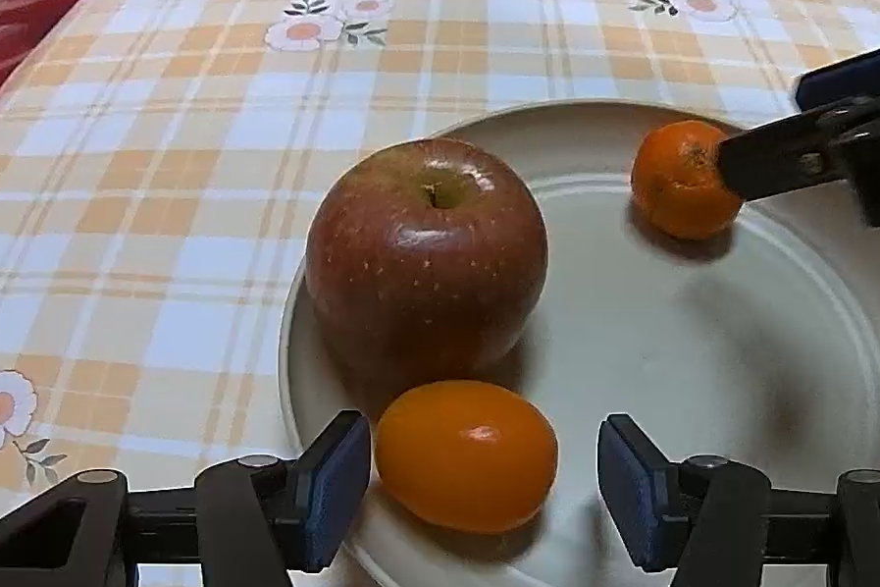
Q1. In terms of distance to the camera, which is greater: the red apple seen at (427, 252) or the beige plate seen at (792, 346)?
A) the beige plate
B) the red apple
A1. A

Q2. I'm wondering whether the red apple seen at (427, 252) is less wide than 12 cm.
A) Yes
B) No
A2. A

